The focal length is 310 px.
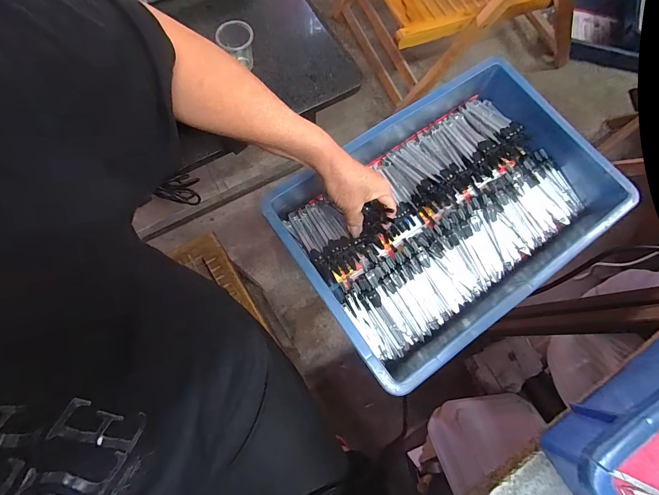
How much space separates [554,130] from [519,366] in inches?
22.53

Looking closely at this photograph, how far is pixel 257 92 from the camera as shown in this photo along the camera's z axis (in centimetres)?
28.9

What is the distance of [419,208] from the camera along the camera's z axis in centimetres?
47.1

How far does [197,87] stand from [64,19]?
0.315 feet

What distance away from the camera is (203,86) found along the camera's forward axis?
260mm

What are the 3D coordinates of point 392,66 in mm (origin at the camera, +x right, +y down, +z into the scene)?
(222, -637, 1103)

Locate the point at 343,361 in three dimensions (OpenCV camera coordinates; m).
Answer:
(0.039, 0.317, 0.872)

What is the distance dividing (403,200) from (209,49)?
0.31m

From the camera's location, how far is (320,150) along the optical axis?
1.075ft

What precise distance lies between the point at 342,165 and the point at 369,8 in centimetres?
103.9

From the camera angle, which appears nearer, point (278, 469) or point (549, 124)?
point (278, 469)

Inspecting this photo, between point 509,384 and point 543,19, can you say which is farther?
point 543,19

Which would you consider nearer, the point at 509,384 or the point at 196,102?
the point at 196,102

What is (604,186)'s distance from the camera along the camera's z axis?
1.451 feet

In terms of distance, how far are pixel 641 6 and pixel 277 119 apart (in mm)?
1495

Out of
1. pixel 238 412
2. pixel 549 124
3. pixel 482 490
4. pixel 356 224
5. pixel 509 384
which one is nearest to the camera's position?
pixel 482 490

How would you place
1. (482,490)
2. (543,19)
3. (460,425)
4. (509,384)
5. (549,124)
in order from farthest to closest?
(543,19)
(509,384)
(460,425)
(549,124)
(482,490)

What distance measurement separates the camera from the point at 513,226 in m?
0.46

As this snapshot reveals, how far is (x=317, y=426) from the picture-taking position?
35.6 cm

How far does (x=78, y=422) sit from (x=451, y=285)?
399 mm

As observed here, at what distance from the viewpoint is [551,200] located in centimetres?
47.0

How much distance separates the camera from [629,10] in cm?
107.9

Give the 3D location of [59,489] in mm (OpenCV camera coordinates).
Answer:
(-135, 121, 157)
